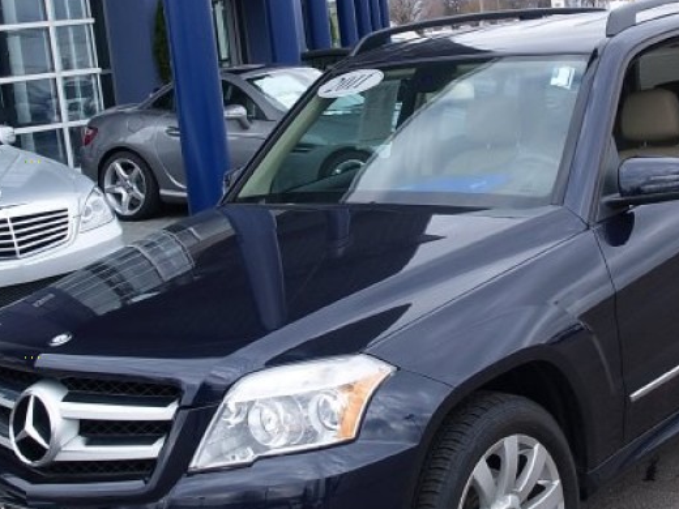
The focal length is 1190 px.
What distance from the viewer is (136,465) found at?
2.97 m

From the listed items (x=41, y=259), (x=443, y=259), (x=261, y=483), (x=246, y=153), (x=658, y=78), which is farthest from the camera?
(x=246, y=153)

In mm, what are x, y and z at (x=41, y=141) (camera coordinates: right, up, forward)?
(-4322, 1650, 17695)

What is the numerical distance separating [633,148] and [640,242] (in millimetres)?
487

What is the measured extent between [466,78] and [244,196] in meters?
0.99

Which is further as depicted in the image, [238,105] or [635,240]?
[238,105]

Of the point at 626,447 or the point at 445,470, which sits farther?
the point at 626,447

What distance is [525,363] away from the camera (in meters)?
3.21

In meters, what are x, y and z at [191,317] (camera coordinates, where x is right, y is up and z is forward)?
(-0.39, -0.17, 3.24)

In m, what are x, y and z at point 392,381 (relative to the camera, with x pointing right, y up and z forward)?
(0.13, -0.31, 2.90)

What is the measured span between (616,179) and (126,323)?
61.3 inches

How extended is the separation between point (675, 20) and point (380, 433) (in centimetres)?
232

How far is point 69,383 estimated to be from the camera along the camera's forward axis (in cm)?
314

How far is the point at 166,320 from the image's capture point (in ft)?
10.6

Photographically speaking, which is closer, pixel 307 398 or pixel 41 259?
pixel 307 398

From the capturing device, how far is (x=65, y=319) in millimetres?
3428

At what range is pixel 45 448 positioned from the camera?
3.11 meters

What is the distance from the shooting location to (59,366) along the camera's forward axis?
10.3ft

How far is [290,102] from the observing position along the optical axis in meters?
11.3

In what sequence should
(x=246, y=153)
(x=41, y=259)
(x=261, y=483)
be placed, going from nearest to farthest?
(x=261, y=483)
(x=41, y=259)
(x=246, y=153)

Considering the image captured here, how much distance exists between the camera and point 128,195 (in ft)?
40.3

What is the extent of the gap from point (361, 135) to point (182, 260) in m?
0.92

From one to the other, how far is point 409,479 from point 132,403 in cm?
71
